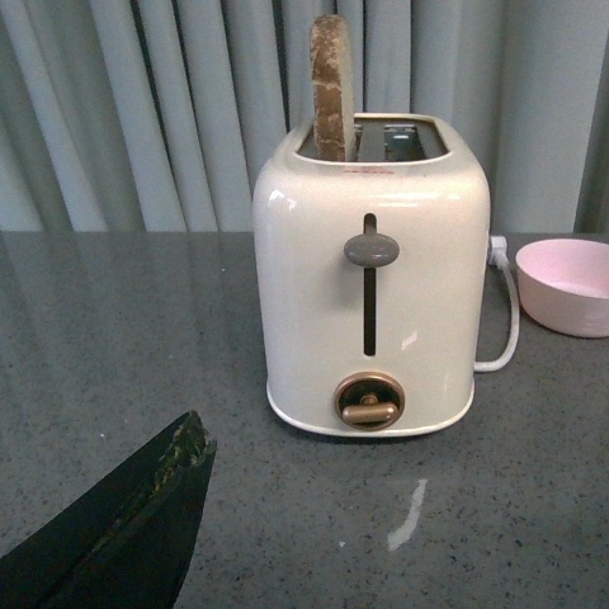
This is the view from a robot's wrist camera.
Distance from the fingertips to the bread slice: 9.6 in.
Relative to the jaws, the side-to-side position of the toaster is 0.2 in left.
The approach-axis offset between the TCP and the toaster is 5.0 in.
